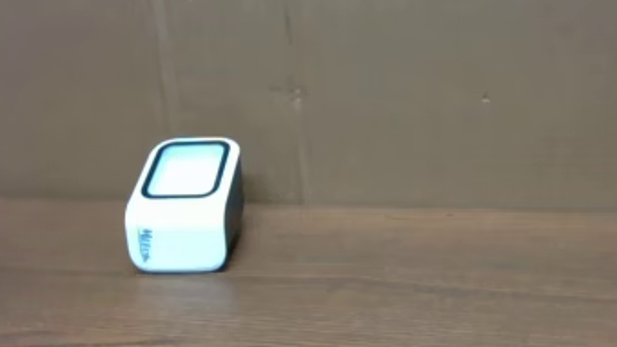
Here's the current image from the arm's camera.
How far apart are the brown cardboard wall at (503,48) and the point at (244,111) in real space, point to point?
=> I'd say 27.9 cm.
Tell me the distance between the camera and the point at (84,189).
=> 74.5 cm or so.
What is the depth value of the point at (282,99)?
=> It's 64.4 cm away.
